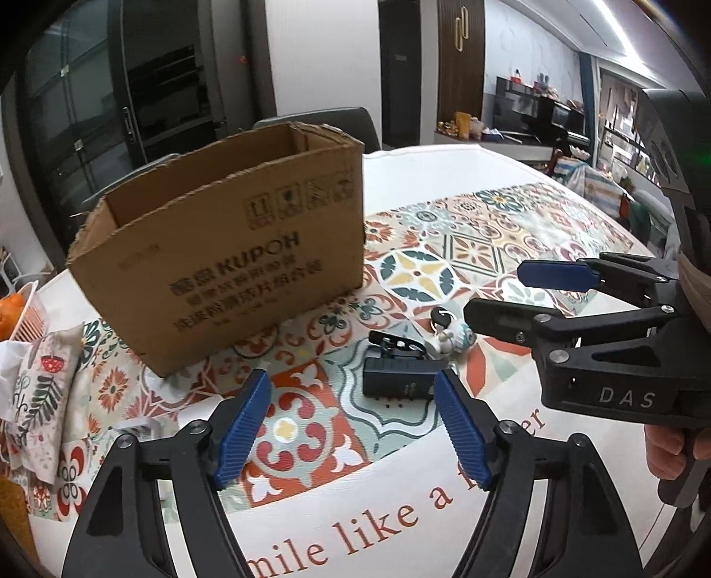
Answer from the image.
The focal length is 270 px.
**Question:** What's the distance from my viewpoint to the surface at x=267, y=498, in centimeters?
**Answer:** 14.7 cm

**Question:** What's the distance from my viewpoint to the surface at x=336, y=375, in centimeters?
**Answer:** 21.5 cm

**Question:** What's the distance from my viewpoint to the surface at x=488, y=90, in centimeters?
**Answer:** 203.0 cm

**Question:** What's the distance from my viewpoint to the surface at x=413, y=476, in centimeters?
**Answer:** 15.6 cm

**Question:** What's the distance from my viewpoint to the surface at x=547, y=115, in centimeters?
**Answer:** 225.6 cm

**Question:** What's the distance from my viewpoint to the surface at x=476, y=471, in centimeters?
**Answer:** 6.5 cm

